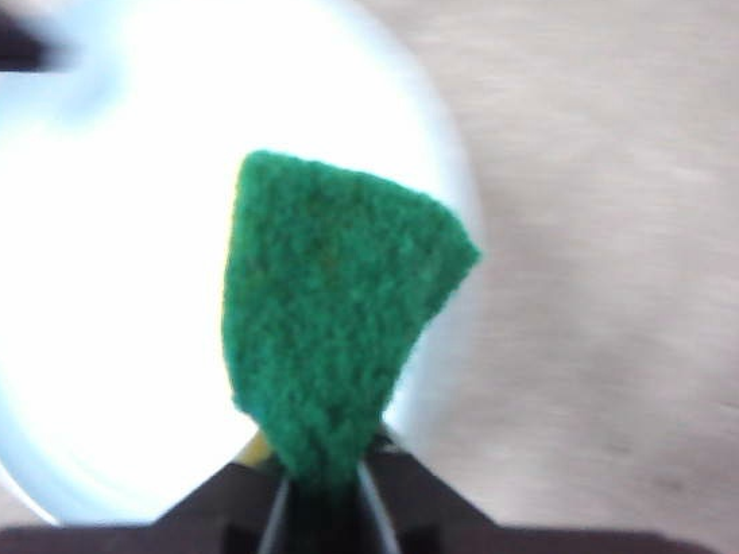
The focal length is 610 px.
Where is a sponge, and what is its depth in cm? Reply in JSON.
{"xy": [347, 258], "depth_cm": 10.2}
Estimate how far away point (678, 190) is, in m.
0.33
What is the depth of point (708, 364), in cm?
28.7
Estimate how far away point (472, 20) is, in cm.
39.8
